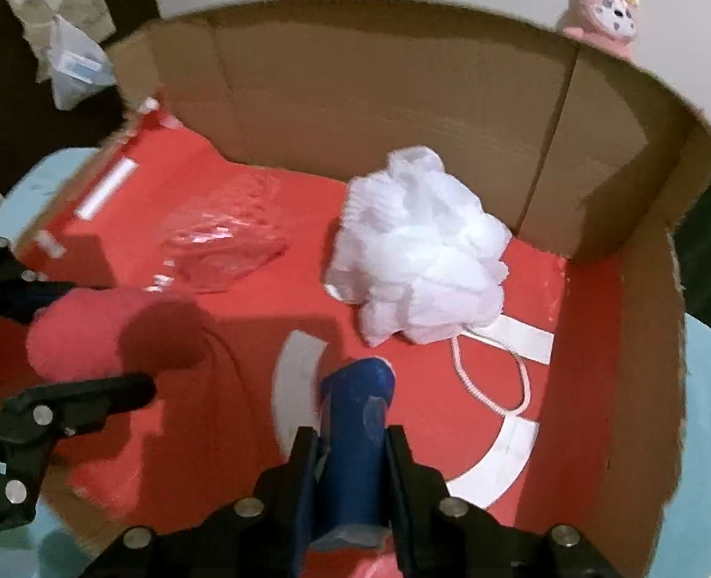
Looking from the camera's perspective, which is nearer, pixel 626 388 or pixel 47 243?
pixel 626 388

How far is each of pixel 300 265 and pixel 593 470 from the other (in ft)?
0.628

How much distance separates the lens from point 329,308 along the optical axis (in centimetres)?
20.3

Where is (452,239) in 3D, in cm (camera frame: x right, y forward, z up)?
(4.1, 15.6, 2.2)

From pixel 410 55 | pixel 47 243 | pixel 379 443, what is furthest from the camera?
pixel 47 243

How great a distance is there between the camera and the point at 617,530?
0.296ft

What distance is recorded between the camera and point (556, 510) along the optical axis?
4.98 inches

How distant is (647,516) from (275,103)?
29.1 centimetres

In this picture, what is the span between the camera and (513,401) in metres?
0.171

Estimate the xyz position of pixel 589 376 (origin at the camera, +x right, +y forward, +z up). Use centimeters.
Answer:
(12.1, 16.1, -4.1)

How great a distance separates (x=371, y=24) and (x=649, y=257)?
0.186 metres

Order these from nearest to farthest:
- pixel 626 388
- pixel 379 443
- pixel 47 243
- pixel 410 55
pixel 379 443 → pixel 626 388 → pixel 410 55 → pixel 47 243

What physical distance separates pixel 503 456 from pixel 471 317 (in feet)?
0.225

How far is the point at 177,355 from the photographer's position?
5.24 inches

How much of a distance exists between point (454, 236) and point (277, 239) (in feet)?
0.320

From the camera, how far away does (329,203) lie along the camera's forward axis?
251mm

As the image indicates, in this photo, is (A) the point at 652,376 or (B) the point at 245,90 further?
(B) the point at 245,90

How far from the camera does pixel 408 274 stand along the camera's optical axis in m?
0.152

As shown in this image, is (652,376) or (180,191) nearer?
(652,376)

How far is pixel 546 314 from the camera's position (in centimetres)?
19.9

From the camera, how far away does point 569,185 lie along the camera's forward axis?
0.181 meters

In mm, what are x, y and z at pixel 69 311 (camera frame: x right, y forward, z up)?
(-107, 110, -4)

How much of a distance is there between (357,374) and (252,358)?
83 mm
